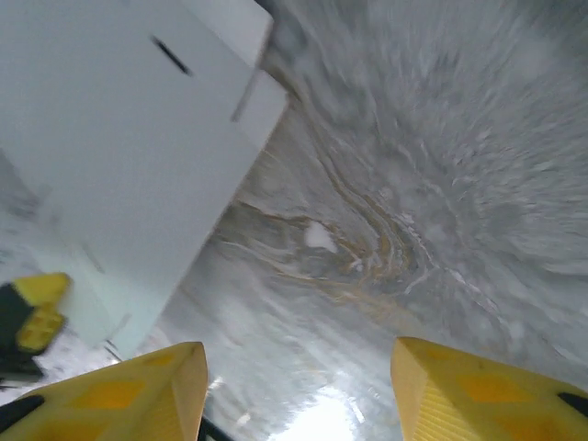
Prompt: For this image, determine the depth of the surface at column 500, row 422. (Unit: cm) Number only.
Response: 5.8

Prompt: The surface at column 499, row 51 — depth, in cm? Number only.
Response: 12.0

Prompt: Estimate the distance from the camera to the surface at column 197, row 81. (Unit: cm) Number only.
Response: 22.5

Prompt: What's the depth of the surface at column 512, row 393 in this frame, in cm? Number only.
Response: 6.6

